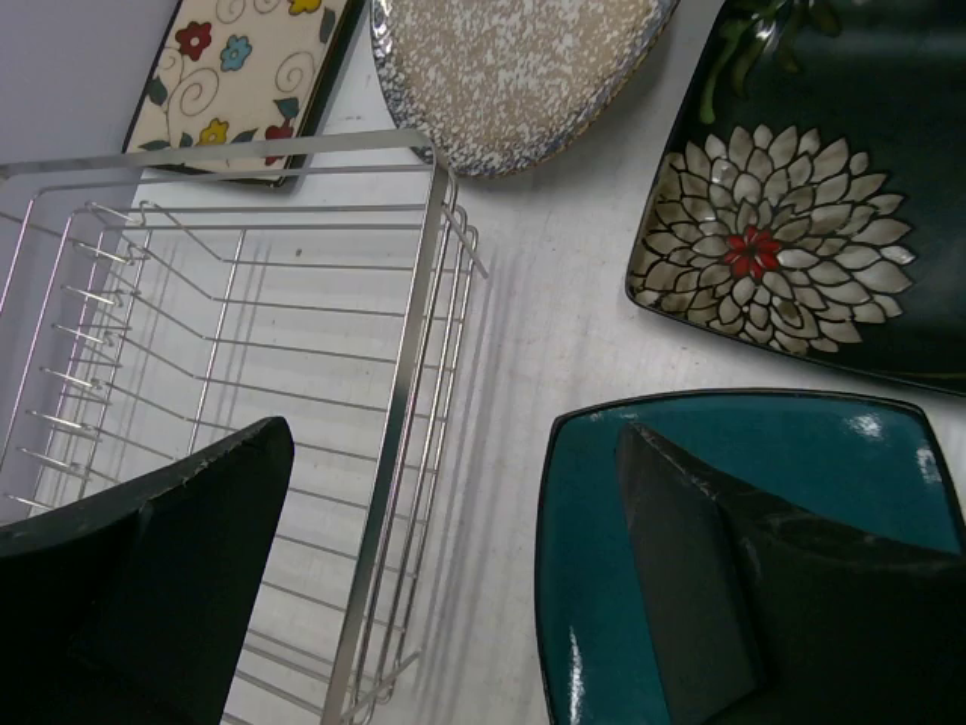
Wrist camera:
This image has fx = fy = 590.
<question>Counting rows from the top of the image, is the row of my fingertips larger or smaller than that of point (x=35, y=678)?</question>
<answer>smaller</answer>
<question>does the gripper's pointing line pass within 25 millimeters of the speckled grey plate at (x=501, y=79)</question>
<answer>no</answer>
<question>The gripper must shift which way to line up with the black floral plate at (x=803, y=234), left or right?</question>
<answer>right</answer>
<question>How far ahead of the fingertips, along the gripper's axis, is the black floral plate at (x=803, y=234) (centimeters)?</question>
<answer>roughly 16.0 centimeters</answer>
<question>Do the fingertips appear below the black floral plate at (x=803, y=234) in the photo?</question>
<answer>yes</answer>
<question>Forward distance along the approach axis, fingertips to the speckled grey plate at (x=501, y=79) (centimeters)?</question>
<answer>roughly 28.2 centimeters</answer>
